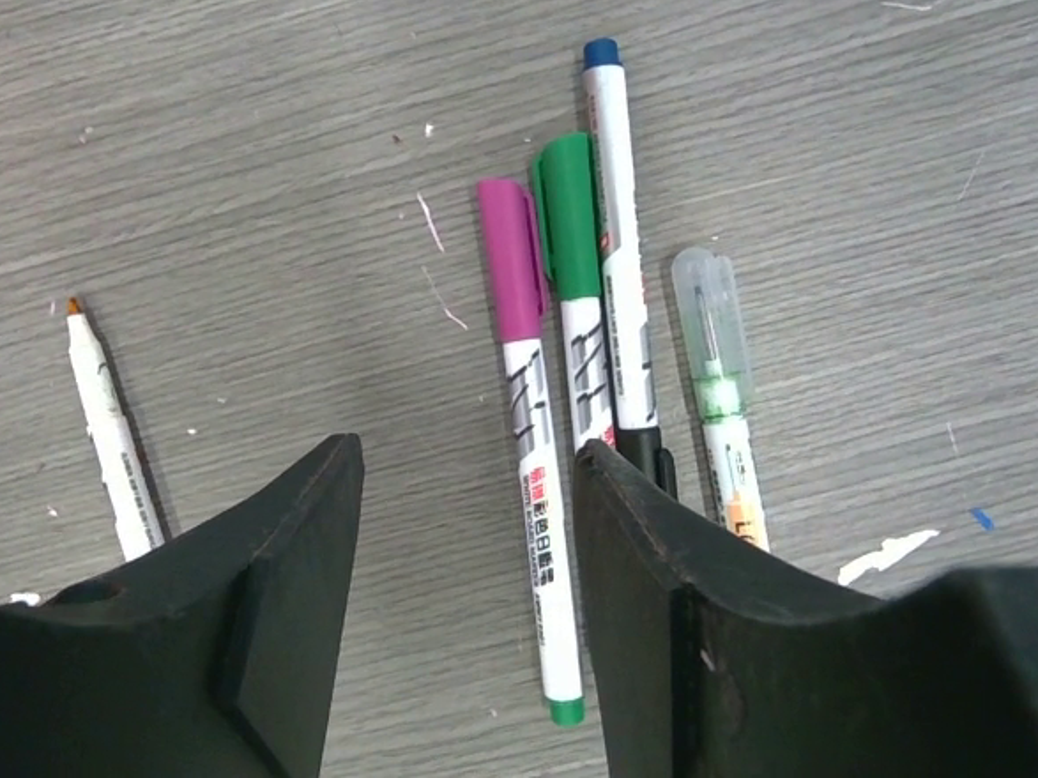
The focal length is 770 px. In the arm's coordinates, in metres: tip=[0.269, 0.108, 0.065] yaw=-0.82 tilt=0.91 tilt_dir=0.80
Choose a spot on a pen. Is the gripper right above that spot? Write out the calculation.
Pen: at (510, 221)
Where the gripper would land: (475, 438)
Offset right in the picture ≈ 0.009 m
Offset up in the picture ≈ 0.055 m
Picture right, in the arm's axes = (cos(yaw), sin(yaw)) = (cos(-0.82), sin(-0.82)) = (0.682, -0.731)
Picture up, in the arm's axes = (-sin(yaw), cos(yaw)) = (0.731, 0.682)
Move = offset right · picture right + offset up · picture up = 0.009 · (0.682, -0.731) + 0.055 · (0.731, 0.682) = (0.046, 0.031) m
Target = tip + move = (0.269, 0.108) + (0.046, 0.031) = (0.315, 0.139) m
Length of the move = √(0.046² + 0.031²) = 0.055 m
Lined up (within 0.02 m)? 0.055 ≥ 0.02, so no
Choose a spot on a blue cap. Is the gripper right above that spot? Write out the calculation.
Blue cap: at (603, 53)
Where the gripper would land: (475, 438)
Offset right in the picture ≈ 0.033 m
Offset up in the picture ≈ 0.097 m
Picture right, in the arm's axes = (cos(yaw), sin(yaw)) = (cos(-0.82), sin(-0.82)) = (0.682, -0.731)
Picture up, in the arm's axes = (-sin(yaw), cos(yaw)) = (0.731, 0.682)
Move = offset right · picture right + offset up · picture up = 0.033 · (0.682, -0.731) + 0.097 · (0.731, 0.682) = (0.093, 0.042) m
Target = tip + move = (0.269, 0.108) + (0.093, 0.042) = (0.362, 0.150) m
Length of the move = √(0.093² + 0.042²) = 0.102 m
Lined up (within 0.02 m)? 0.102 ≥ 0.02, so no
